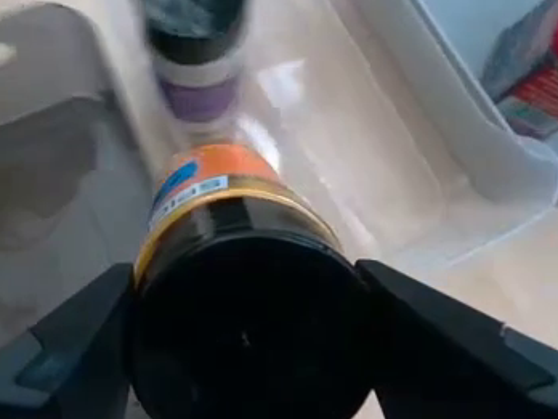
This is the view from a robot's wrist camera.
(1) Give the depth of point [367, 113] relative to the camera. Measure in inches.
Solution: 12.4 inches
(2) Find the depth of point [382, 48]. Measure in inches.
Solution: 12.7 inches
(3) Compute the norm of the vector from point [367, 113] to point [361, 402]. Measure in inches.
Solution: 9.5 inches
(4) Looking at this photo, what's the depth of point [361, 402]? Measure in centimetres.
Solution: 9.3 centimetres
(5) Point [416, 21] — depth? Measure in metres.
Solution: 0.271 metres
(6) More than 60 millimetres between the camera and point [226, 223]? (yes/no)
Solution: yes
